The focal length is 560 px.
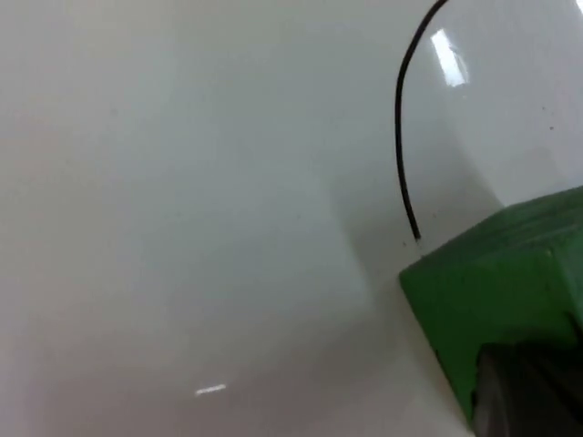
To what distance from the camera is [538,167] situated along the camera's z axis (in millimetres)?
191

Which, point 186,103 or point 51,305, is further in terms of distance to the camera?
point 186,103

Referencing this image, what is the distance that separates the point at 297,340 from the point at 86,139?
0.229 feet

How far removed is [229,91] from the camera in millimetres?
146

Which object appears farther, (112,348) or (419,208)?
(419,208)

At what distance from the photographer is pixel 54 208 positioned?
12.3cm

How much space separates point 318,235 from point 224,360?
41 mm

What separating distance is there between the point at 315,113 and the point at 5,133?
0.078 m

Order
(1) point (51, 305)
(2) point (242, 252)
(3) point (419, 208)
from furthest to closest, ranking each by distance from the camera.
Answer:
(3) point (419, 208) → (2) point (242, 252) → (1) point (51, 305)

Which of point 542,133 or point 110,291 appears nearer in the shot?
point 110,291

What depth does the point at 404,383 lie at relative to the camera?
15.4 centimetres

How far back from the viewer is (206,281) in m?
0.134

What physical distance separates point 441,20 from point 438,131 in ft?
0.128

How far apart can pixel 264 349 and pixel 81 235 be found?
1.99 inches

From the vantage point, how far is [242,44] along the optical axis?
5.93 inches

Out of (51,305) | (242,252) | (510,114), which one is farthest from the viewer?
(510,114)

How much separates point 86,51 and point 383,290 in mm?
97

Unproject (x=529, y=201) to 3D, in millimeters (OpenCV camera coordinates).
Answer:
(77, -9, 186)

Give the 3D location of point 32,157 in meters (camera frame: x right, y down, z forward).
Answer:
(-0.057, -0.015, 0.123)

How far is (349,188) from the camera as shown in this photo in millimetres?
157

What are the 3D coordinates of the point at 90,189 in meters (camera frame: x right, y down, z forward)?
(-0.046, -0.009, 0.127)

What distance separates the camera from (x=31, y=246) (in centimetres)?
11.9

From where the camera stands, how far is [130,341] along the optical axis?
0.125m
